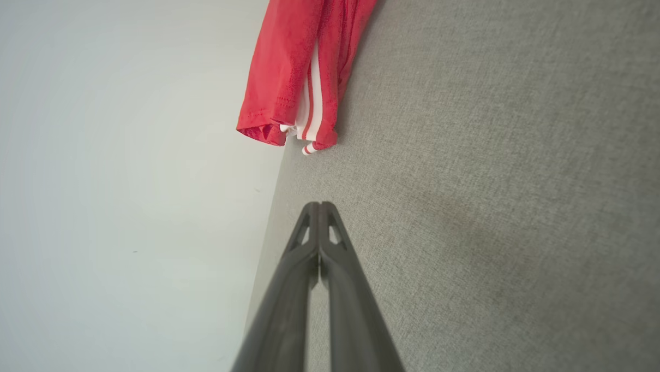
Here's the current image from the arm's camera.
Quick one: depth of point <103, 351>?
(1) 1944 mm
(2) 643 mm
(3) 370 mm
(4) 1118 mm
(2) 643 mm
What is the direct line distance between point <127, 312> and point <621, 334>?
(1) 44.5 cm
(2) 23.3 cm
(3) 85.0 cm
(3) 85.0 cm
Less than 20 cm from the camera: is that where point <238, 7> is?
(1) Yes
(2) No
(2) No
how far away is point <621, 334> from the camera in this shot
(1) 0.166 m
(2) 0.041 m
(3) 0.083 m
(3) 0.083 m
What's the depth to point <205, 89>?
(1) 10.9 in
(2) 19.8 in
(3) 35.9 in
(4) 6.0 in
(2) 19.8 in
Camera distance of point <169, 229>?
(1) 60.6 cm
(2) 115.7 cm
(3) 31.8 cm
(1) 60.6 cm
